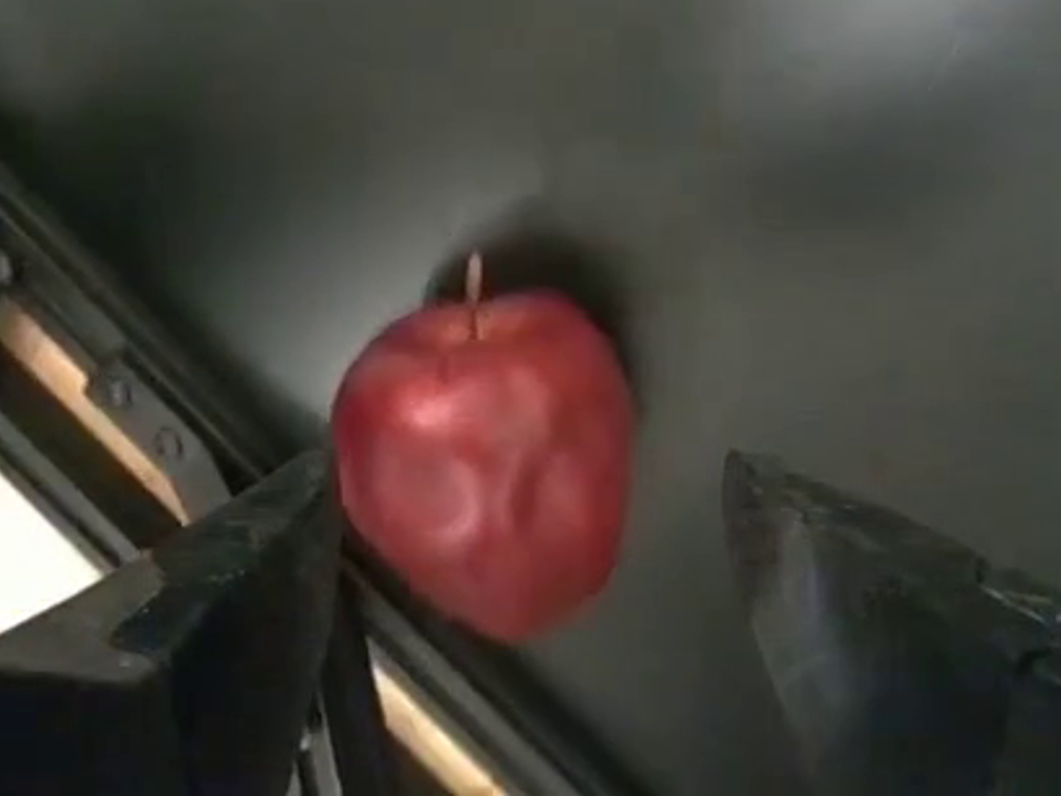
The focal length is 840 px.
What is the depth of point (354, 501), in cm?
17.8
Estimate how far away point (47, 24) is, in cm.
22.0
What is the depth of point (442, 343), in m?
0.174
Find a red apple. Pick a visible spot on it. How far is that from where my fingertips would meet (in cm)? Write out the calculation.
Where the fingertips would meet: at (536, 483), depth ≈ 11.0 cm
Red apple: at (483, 465), depth ≈ 16.7 cm
Ahead = object depth - fingertip depth = 16.7 - 11.0 = 5.7 cm
Right of the fingertips ≈ -0.5 cm
Down from the fingertips ≈ 0.6 cm
Distance = √(ahead² + right² + down²) = √(5.7² + (-0.5)² + 0.6²) = 5.8 cm
